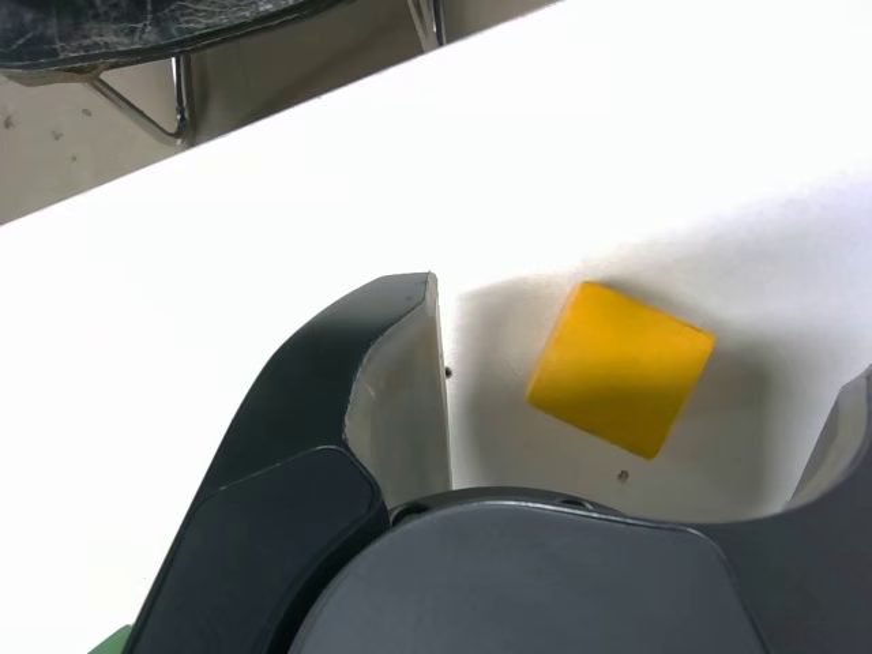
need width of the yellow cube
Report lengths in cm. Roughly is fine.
approx. 4 cm
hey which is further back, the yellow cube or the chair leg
the chair leg
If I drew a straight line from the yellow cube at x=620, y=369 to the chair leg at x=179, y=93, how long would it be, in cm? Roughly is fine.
approx. 108 cm
